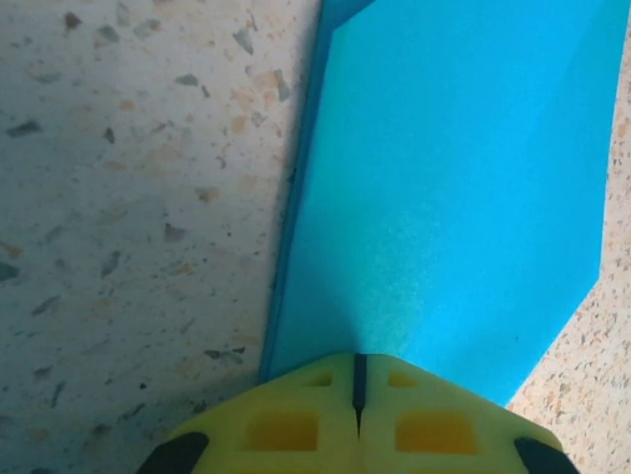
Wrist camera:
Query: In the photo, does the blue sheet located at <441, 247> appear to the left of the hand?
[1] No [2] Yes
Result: 1
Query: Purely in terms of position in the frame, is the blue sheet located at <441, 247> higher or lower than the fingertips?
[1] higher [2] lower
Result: 1
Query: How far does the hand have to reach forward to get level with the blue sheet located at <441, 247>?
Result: 1.8 centimetres.
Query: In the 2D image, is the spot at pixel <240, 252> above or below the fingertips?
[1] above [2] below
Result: 1
